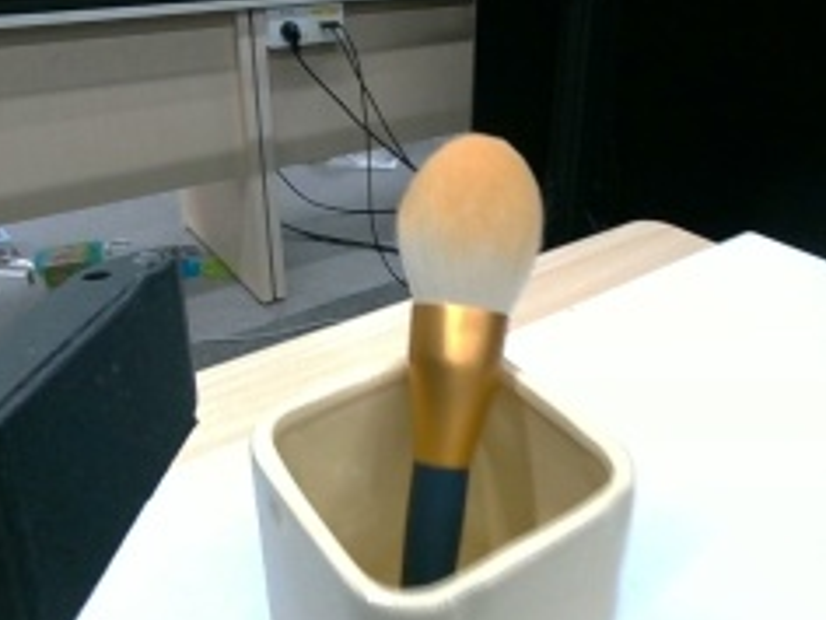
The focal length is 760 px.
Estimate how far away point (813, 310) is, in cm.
48.8
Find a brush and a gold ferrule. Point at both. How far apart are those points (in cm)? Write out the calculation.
Brush: at (470, 222), depth: about 22.2 cm
Gold ferrule: at (460, 331), depth: about 22.0 cm
Gap in the image plane: about 3.1 cm
Depth gap = 22.2 - 22.0 = 0.2 cm
Straight-line distance = sqrt(gap in the image plane^2 + depth gap^2) = sqrt(3.1^2 + 0.2^2) = 3.1 cm
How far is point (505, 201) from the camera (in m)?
0.23
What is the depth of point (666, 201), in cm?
132.8
